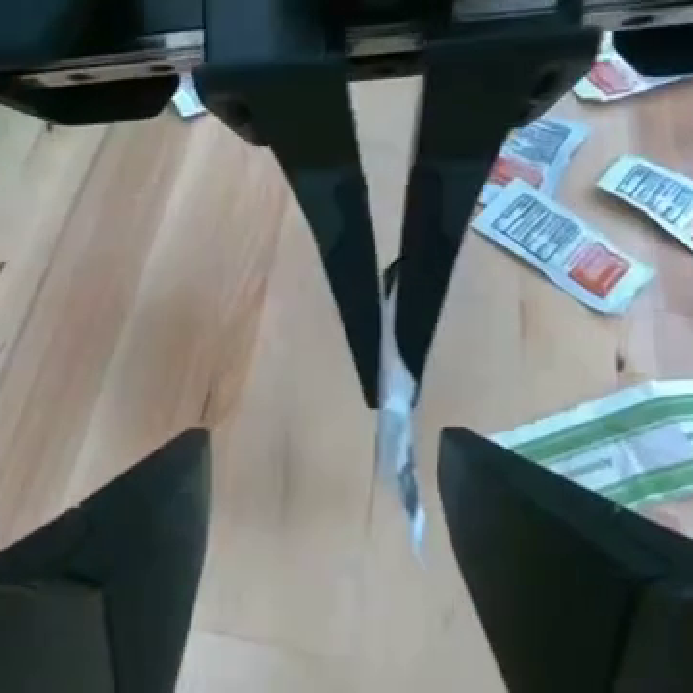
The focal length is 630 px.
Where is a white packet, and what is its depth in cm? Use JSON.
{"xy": [526, 222], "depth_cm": 23.5}
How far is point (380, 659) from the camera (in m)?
0.163
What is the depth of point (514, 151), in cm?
25.3
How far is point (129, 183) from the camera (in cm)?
24.1
